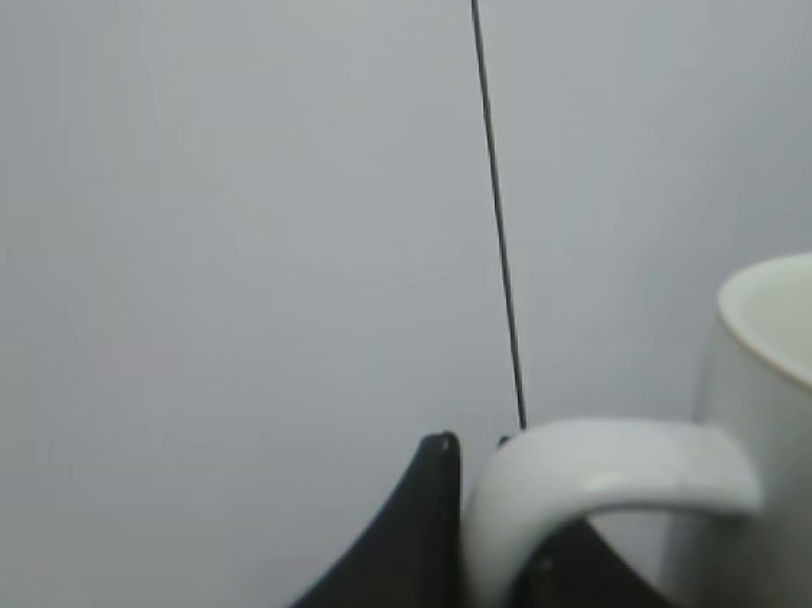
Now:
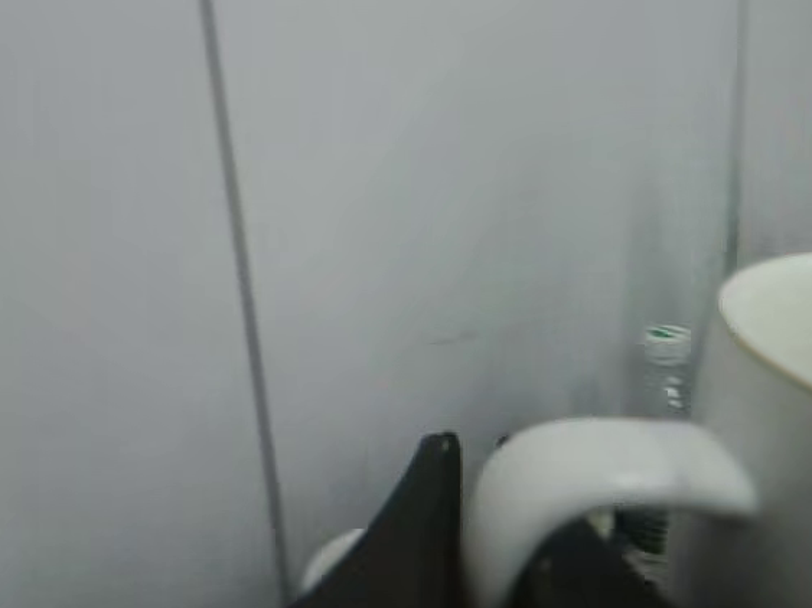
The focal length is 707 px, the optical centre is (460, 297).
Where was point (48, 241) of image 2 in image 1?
[347, 325]
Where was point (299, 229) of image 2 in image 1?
[562, 314]
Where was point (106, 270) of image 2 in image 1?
[392, 351]
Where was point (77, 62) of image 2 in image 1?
[379, 167]
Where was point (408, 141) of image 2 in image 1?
[673, 224]
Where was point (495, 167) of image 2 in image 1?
[766, 248]
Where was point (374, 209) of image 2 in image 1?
[636, 293]
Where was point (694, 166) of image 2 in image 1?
out of view
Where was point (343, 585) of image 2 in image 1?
on the gripper
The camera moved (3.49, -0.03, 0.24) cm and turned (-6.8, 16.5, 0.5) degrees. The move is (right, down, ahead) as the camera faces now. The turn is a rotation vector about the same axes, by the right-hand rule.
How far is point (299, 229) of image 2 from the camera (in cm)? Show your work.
In image 1: (562, 314)
Lens distortion: small
Without the rotation = (562, 314) rotated by (6.8, -16.5, -0.5) degrees = (357, 229)
Shift in x = 357 - 299 = 58 px
Pixels from centre = 357 - 460 = -103 px
Depth = (focal length × move right - pixels from centre × move ahead) / shift = (707 × 3.49 - (-103) × 0.24) / 58 = (2467.43 - (-24.72)) / 58 = 2492.15 / 58 = 43.0 cm
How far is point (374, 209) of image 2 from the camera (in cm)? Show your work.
In image 1: (636, 293)
Lens distortion: small
Without the rotation = (636, 293) rotated by (6.8, -16.5, -0.5) degrees = (429, 209)
Shift in x = 429 - 374 = 55 px
Pixels from centre = 429 - 460 = -31 px
Depth = (focal length × move right - pixels from centre × move ahead) / shift = (707 × 3.49 - (-31) × 0.24) / 55 = (2467.43 - (-7.44)) / 55 = 2474.87 / 55 = 45.0 cm
